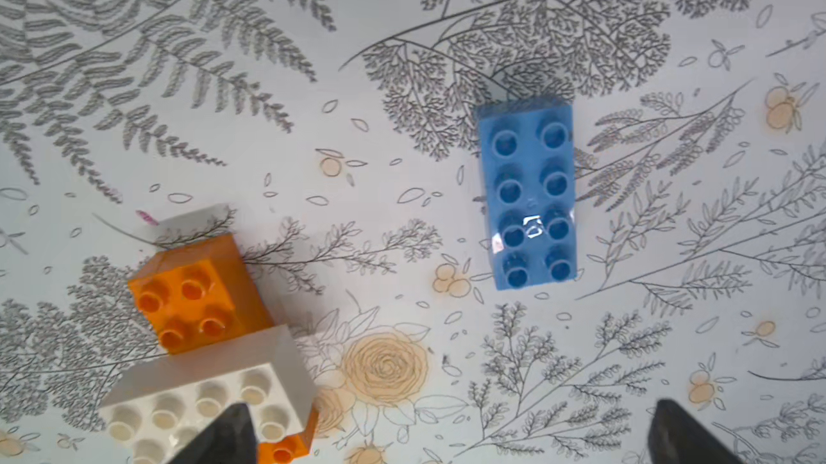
### What would you say the width of the blue studded plastic brick seen at [524, 130] is (cm)?
2.9 cm.

### How much does the blue studded plastic brick seen at [524, 130] measure along its longest side (cm)?
6.4 cm.

